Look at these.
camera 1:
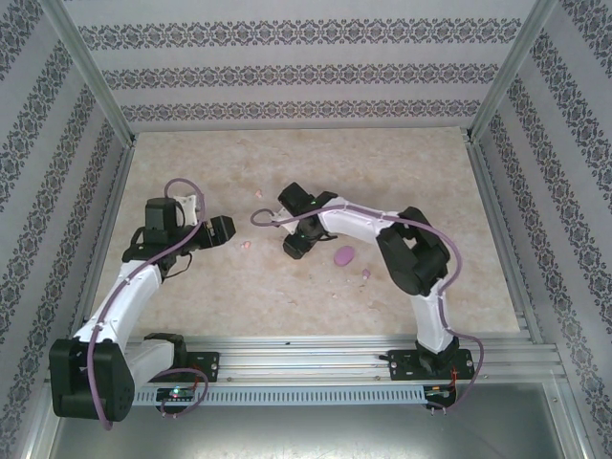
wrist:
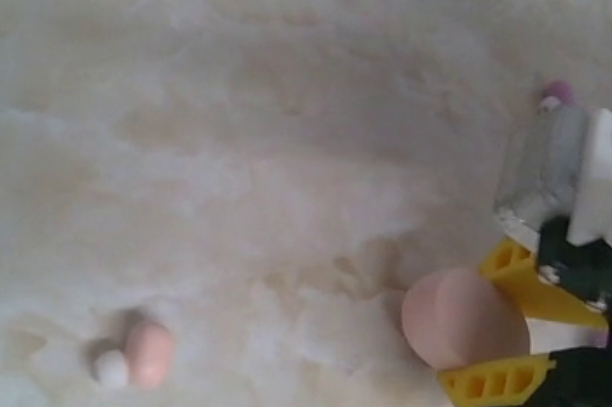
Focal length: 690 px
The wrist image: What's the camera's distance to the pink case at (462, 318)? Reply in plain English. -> I'd say 279 mm.
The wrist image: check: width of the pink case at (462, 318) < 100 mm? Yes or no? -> yes
